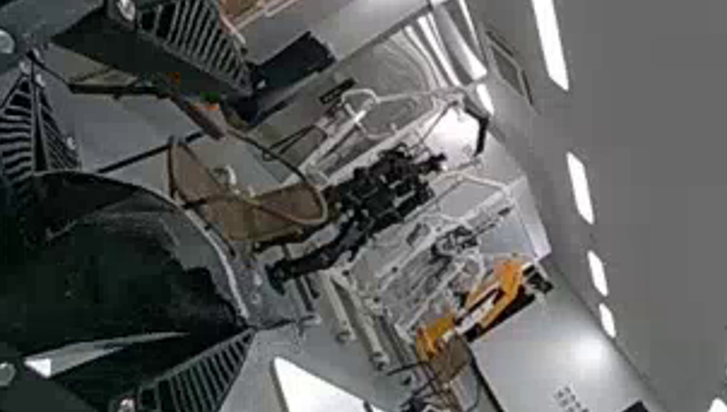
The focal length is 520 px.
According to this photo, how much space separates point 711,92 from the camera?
8.839ft

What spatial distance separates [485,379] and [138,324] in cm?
865.4

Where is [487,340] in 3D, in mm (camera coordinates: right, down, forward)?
(2018, 2192, 8304)

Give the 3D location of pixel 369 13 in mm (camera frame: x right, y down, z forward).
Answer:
(69, -1842, 5013)

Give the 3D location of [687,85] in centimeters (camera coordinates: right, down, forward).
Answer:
(191.2, -71.5, 286.5)

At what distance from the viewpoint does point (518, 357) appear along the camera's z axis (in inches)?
319.34

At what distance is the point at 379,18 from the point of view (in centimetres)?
503.7

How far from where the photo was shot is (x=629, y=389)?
7.618 m

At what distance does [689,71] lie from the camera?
2772mm

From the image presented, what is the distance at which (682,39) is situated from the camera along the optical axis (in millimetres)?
2665

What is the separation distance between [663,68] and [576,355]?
20.114 feet

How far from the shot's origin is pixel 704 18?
242.1 cm

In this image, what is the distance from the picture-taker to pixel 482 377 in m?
8.169

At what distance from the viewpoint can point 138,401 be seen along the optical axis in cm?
13.7
